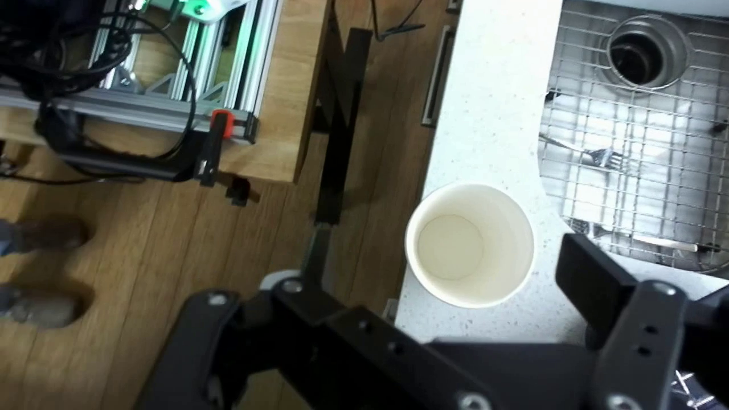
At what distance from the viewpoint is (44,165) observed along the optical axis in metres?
1.437

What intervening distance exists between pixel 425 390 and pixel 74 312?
1608 mm

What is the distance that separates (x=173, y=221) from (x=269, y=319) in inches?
56.05

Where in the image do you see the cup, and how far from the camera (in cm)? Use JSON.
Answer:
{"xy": [470, 245], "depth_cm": 40.1}

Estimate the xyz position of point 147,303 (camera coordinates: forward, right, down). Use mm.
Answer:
(1364, -720, 317)

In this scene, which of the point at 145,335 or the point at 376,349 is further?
the point at 145,335

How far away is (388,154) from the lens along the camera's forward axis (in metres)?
1.371

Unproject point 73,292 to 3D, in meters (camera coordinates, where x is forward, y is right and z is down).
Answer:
(1.382, -0.974, 0.285)

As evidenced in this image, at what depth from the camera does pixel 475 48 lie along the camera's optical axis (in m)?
0.429

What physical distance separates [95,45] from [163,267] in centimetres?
95.4

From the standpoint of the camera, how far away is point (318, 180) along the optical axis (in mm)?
1379

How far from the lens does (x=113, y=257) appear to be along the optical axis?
1389mm

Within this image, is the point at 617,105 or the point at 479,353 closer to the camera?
the point at 479,353

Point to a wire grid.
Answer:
(632, 165)

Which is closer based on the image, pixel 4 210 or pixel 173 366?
pixel 173 366

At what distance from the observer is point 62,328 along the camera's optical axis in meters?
1.370

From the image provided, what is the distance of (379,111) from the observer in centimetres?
138.9

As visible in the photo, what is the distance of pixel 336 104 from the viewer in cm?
97.8

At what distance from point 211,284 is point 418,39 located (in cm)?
106.6
